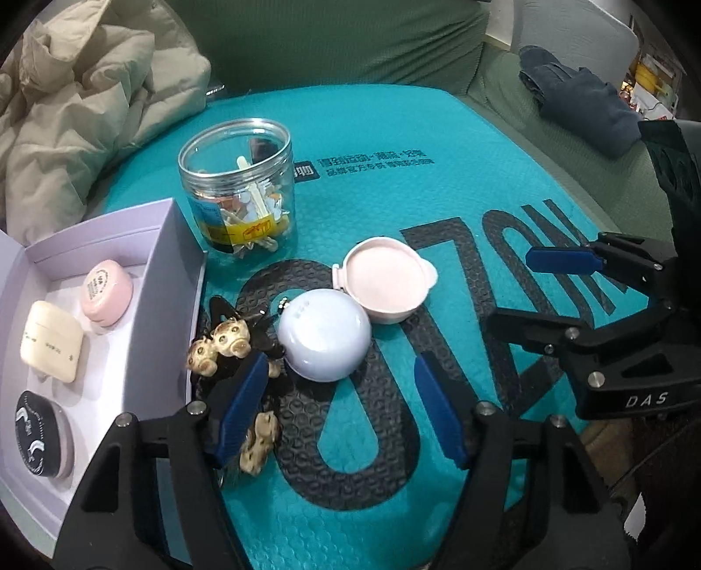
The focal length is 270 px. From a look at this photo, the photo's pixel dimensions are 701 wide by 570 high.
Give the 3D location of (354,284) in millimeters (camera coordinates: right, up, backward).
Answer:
(7, -2, -174)

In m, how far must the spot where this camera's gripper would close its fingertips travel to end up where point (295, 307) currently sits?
0.04

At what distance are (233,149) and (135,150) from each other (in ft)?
0.94

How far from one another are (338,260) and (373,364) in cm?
8.4

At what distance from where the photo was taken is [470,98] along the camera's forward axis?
594 mm

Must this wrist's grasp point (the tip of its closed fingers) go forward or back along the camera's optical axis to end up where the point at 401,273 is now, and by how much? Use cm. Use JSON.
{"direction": "forward", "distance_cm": 5.0}

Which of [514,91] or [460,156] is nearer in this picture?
[460,156]

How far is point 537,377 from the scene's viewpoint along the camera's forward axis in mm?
160

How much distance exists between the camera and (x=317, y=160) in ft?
0.93

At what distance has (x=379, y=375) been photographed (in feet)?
0.52

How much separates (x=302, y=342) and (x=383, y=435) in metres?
0.07

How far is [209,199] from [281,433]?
14.6cm

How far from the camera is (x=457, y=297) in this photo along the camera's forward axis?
0.640 feet

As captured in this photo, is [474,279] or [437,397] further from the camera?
[474,279]

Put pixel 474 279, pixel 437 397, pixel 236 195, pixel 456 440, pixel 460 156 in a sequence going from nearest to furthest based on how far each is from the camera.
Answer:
pixel 456 440 → pixel 437 397 → pixel 236 195 → pixel 474 279 → pixel 460 156

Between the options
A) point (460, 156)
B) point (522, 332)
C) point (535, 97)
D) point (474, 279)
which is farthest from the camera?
point (535, 97)

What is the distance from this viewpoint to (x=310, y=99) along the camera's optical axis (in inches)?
15.83

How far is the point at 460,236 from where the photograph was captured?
230 mm

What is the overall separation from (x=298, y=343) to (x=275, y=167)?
0.10m

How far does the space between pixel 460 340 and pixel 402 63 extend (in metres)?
0.66

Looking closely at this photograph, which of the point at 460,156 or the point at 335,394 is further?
the point at 460,156

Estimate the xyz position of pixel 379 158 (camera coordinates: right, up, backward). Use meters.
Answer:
(0.042, 0.147, -0.293)

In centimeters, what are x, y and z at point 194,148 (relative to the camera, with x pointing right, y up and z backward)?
(-10.6, 9.4, -15.2)

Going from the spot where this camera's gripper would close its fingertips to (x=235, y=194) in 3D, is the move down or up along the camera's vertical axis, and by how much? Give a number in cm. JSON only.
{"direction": "up", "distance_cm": 8.7}

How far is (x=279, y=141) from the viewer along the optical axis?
16.3cm

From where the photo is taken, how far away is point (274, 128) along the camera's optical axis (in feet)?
0.54

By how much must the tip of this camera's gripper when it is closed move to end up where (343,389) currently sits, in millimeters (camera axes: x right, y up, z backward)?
(0, -30, -22)
